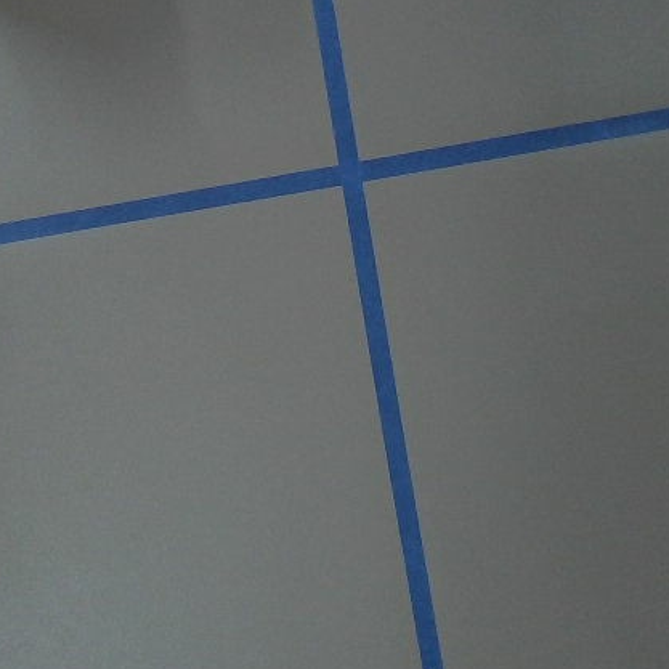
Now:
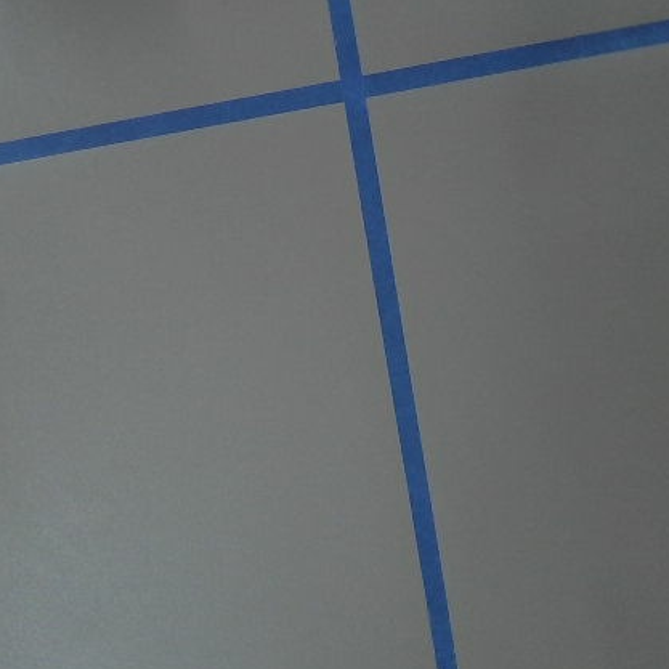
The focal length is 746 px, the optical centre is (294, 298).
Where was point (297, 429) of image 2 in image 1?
[296, 499]
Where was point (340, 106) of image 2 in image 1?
[338, 189]
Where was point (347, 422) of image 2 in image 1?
[344, 493]
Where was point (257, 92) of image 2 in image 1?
[261, 176]
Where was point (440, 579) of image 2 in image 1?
[437, 654]
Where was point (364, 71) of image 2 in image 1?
[361, 157]
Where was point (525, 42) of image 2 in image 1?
[512, 132]
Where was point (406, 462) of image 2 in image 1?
[403, 534]
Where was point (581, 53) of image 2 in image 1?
[565, 142]
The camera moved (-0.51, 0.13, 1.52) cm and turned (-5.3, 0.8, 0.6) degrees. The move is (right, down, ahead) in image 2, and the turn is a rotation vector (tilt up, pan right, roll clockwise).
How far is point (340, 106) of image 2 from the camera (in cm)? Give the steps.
In image 1: (338, 189)
Lens distortion: small
With the camera's turn undone = (338, 189) rotated by (5.3, -0.8, -0.6) degrees = (327, 117)
Disparity in x = 327 − 340 = -13 px
Pixels from centre = 327 − 294 = 33 px
Depth = (focal length × move right − pixels from centre × move ahead) / disparity = (746 × (-0.51) − 33 × 1.52) / (-13) = (-380.46 − 50.16) / (-13) = -430.62 / (-13) = 33.1 cm
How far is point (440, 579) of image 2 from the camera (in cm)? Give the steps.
In image 1: (437, 654)
Lens distortion: small
With the camera's turn undone = (437, 654) rotated by (5.3, -0.8, -0.6) degrees = (424, 570)
Disparity in x = 424 − 440 = -16 px
Pixels from centre = 424 − 294 = 130 px
Depth = (focal length × move right − pixels from centre × move ahead) / disparity = (746 × (-0.51) − 130 × 1.52) / (-16) = (-380.46 − 197.6) / (-16) = -578.06 / (-16) = 36.1 cm
